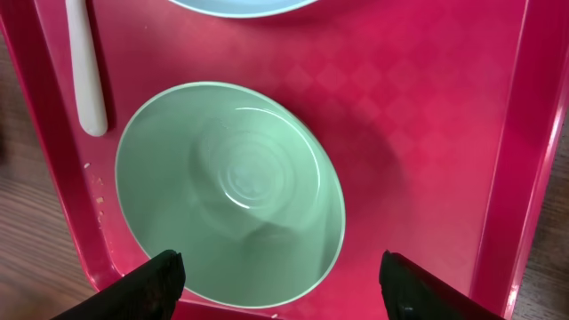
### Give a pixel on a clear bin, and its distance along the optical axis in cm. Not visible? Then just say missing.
missing

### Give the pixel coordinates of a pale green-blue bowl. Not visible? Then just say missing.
(230, 192)

